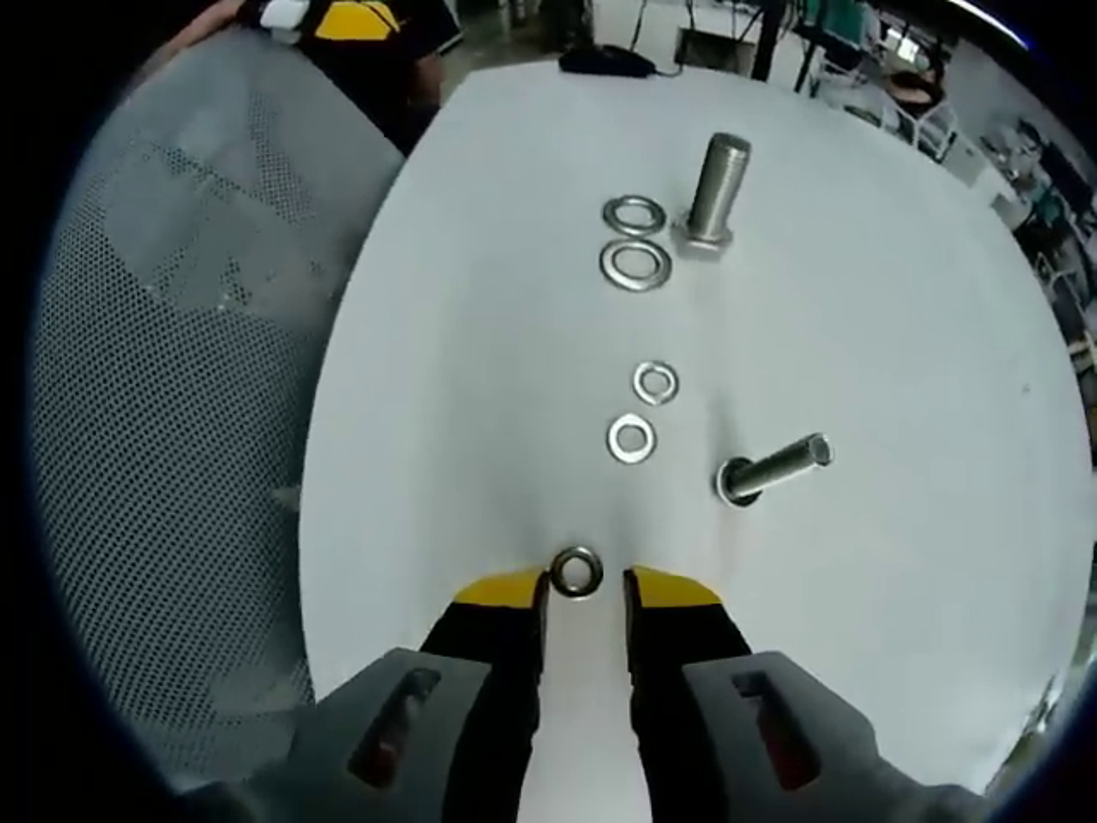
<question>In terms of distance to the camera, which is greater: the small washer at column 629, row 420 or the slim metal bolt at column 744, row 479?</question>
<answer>the small washer</answer>
